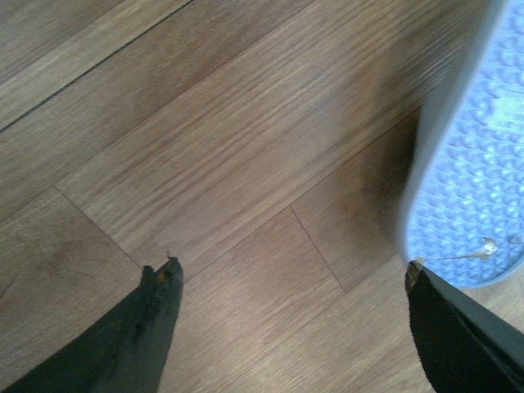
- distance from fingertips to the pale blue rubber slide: 6.8 inches
